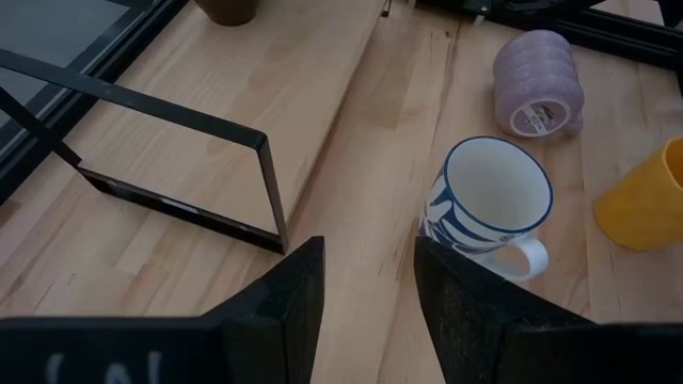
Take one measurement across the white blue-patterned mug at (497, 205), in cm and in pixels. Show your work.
Real size ≈ 7.9 cm
Opposite edges: (438, 174), (538, 226)
Size in pixels = sqrt((538 - 438)^2 + (226 - 174)^2) = 113 px
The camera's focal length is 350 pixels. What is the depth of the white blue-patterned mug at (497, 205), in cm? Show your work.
Depth = focal length * real size / size in pixels = 350 * 7.9 / 113 = 24.5 cm
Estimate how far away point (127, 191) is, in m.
0.314
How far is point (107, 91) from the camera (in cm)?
18.0
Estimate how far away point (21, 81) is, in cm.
38.1
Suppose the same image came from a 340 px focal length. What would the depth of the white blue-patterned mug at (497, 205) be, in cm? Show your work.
Depth = focal length * real size / size in pixels = 340 * 7.9 / 113 = 23.8 cm
